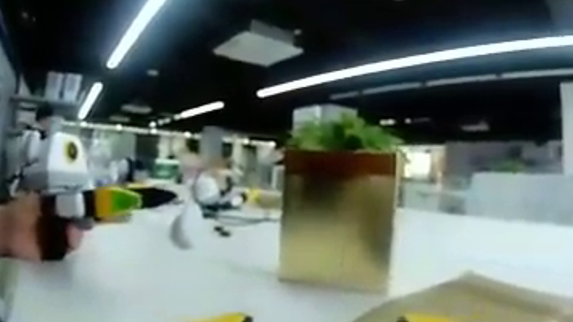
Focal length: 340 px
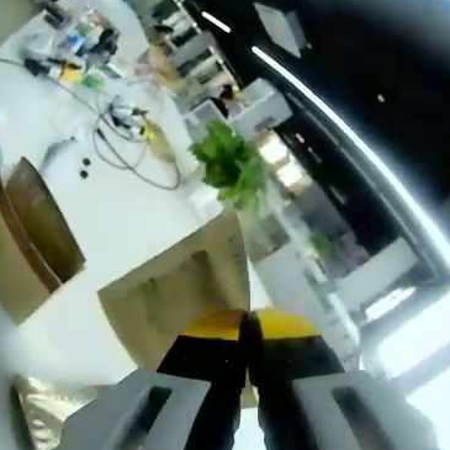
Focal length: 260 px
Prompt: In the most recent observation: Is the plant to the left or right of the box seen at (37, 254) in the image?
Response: right

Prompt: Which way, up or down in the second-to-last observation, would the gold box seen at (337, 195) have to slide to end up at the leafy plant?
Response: up

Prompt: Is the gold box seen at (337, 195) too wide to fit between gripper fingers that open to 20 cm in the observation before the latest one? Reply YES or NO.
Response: NO

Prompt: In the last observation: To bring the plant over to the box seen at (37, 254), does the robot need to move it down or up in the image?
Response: down

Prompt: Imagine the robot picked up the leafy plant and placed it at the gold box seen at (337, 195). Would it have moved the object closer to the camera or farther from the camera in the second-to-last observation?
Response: closer

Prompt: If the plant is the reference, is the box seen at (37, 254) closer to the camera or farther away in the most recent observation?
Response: closer

